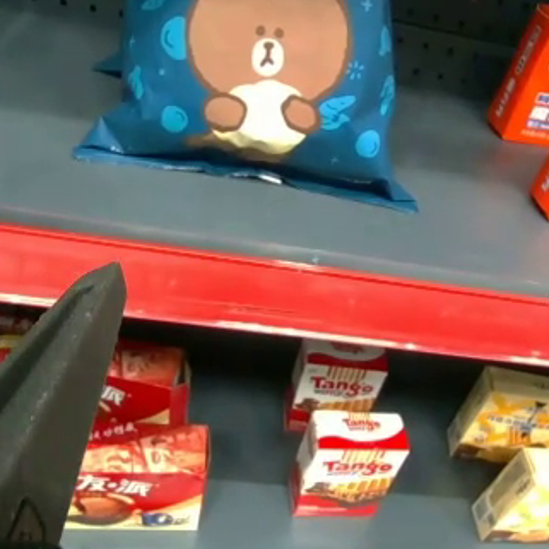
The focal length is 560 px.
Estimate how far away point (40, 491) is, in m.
0.079
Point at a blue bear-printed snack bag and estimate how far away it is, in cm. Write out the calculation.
Position in the image: (255, 69)
Edge pixels: (115, 57), (393, 101)
Size in pixels = √((393 - 115)² + (101 - 57)²) = 281 px
True size ≈ 16.9 cm
Distance = focal length · true size / size in pixels = 560 · 16.9 / 281 = 33.7 cm
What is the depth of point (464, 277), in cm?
33.4
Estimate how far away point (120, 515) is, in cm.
55.8
